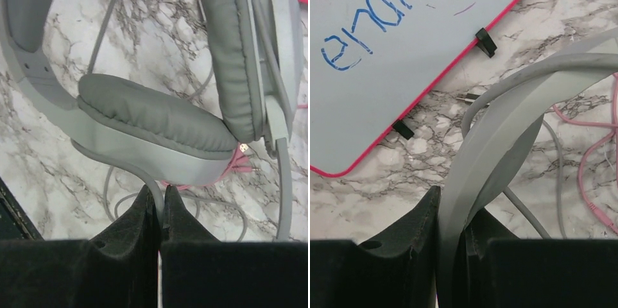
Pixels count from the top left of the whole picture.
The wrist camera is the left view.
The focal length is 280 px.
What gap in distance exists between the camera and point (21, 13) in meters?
0.19

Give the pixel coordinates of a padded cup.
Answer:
[156,122]

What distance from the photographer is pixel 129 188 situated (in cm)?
43.3

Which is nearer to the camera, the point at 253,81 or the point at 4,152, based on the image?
the point at 253,81

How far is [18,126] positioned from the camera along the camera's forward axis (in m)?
0.45

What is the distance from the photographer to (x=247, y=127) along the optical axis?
16.4 centimetres

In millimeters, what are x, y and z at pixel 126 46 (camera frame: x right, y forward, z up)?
(-42, 434, 165)

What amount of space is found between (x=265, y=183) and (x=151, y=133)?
31.5cm

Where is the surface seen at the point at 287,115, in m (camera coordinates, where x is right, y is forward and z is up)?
(0.076, 0.154, 0.022)

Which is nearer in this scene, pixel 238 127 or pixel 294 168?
pixel 238 127

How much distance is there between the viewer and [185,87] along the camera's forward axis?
0.43m

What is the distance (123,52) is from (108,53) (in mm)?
23

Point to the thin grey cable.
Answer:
(107,190)

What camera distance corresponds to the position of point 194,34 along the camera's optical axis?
0.43 m

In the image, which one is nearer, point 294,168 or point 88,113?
point 88,113

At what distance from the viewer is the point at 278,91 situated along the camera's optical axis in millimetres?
149

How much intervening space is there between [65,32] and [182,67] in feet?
0.62

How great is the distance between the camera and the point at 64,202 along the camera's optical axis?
441mm

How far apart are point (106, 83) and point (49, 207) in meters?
0.33
